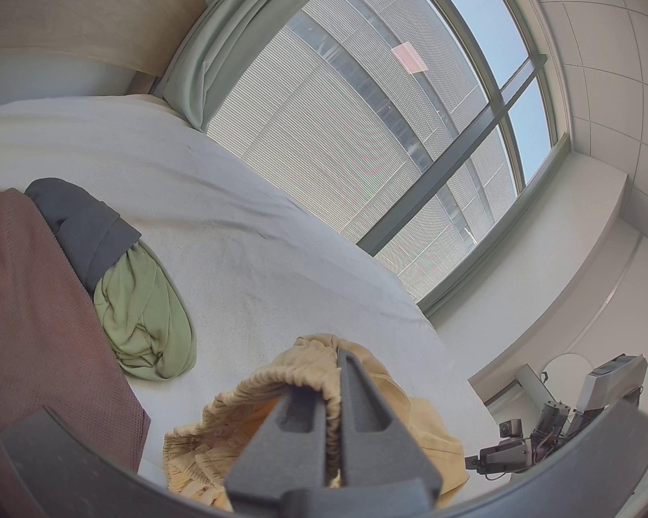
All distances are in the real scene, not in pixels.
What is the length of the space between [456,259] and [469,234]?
0.271 meters

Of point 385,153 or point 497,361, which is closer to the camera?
point 385,153

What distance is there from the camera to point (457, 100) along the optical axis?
1061 mm

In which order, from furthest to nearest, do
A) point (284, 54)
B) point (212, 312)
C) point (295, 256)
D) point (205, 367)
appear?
point (284, 54)
point (295, 256)
point (212, 312)
point (205, 367)

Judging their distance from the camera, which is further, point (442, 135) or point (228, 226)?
point (442, 135)

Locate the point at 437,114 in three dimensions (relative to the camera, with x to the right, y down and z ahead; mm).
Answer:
(777, -973, 1100)

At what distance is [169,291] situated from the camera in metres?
0.202

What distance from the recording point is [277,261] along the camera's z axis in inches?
19.22

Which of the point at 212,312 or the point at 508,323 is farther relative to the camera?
the point at 508,323

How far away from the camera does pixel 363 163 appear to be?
1200 mm

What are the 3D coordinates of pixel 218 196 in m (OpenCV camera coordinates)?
(-0.270, -0.157, 0.483)

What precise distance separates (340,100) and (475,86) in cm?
112.8

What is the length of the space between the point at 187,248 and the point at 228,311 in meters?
0.121

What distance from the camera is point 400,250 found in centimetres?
158.4

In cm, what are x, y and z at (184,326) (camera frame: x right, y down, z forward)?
(-14.8, 7.4, 19.3)

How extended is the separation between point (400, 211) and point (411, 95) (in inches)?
30.86

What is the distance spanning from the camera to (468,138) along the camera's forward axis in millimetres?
1172

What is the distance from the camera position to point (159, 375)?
0.497 feet

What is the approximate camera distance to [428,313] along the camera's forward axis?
6.242 feet

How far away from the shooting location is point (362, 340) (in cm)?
48.8

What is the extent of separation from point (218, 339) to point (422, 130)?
154.4 cm

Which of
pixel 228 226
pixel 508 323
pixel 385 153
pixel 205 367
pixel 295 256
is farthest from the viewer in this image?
pixel 508 323

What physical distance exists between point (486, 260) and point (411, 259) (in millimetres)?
841
